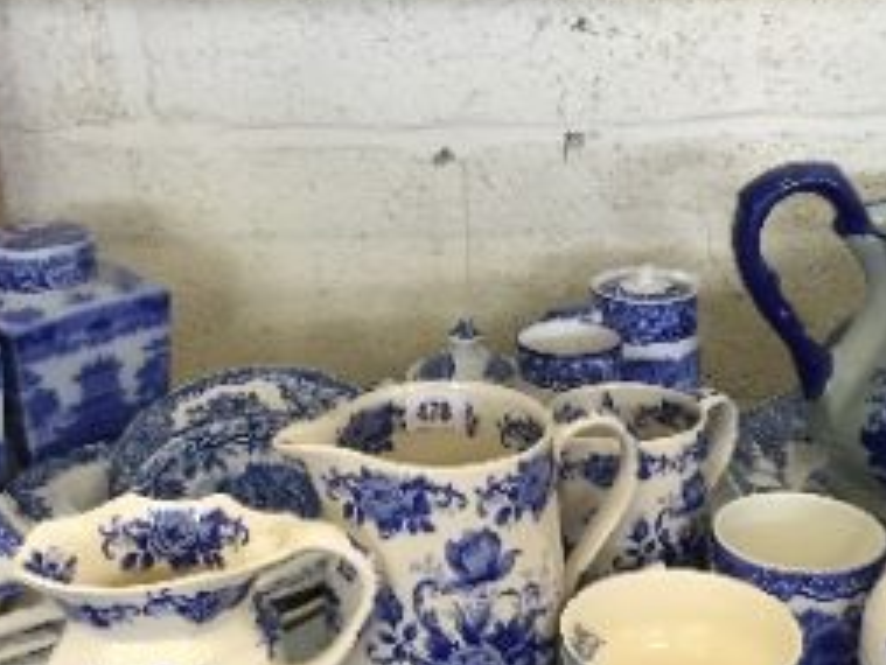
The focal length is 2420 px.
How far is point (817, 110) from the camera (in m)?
1.23
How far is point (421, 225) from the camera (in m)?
1.25
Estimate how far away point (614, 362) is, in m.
1.10
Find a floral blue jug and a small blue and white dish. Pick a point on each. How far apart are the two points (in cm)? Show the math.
Floral blue jug: at (457, 575), depth ≈ 97.6 cm
Small blue and white dish: at (225, 439), depth ≈ 109.9 cm
Difference in the image plane ≈ 12.0 cm
Depth difference = 109.9 - 97.6 = 12.3 cm
Straight-line distance = sqrt(difference in the image plane^2 + depth difference^2) = sqrt(12.0^2 + 12.3^2) = 17.2 cm
